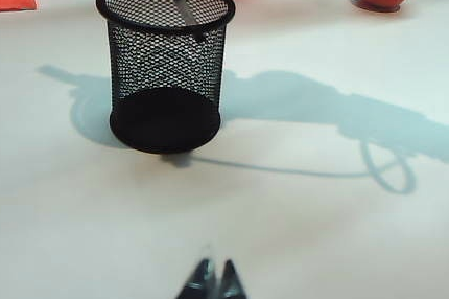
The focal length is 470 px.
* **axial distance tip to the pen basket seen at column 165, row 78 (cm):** 21.1
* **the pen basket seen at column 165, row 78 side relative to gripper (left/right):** left
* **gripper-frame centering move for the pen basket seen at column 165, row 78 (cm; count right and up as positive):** -5.5, -6.6
